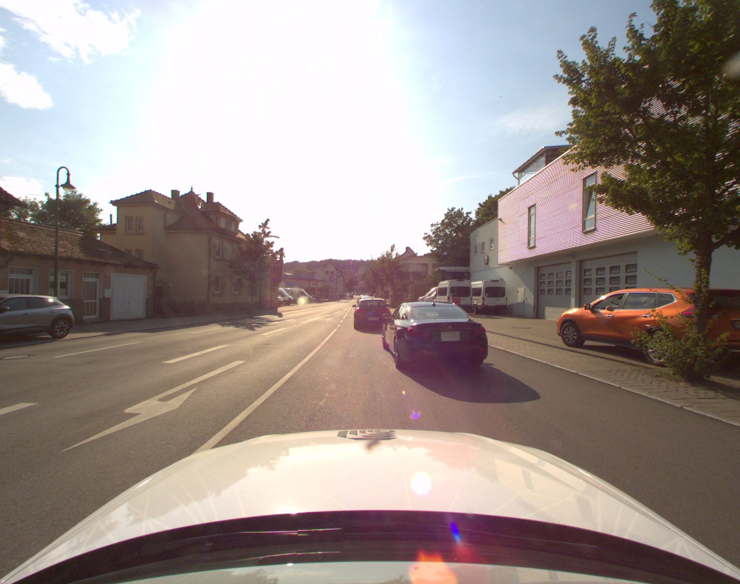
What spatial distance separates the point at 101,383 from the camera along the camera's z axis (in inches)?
239

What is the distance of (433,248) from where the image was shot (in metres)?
44.8

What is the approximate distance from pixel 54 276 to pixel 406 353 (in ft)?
62.0

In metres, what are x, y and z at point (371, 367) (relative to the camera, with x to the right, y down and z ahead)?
(0.01, 1.57, 7.48)

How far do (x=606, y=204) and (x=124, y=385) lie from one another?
9.85 metres

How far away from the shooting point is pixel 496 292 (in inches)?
1100

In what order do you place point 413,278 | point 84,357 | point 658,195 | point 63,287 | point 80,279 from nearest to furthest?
1. point 658,195
2. point 84,357
3. point 80,279
4. point 63,287
5. point 413,278

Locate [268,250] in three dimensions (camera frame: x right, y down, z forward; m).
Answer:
(-8.54, -3.42, 29.54)

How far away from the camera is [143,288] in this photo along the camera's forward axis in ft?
68.5

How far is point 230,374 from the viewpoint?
6.84 metres

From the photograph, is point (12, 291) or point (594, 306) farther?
point (12, 291)

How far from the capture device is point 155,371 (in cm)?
702

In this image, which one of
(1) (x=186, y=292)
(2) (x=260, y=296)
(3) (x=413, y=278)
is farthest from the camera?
(3) (x=413, y=278)

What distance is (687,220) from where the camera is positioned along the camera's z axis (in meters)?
6.55

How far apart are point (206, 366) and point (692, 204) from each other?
9.51m

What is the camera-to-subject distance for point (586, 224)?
57.9 feet

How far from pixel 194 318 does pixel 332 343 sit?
16.1m

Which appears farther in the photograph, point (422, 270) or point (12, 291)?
point (422, 270)

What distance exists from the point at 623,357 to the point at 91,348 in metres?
14.3

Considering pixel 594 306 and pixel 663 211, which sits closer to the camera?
pixel 663 211

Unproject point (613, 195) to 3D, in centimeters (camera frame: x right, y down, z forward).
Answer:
(465, -183, 695)

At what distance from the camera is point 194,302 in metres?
27.3

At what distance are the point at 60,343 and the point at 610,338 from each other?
16404 millimetres
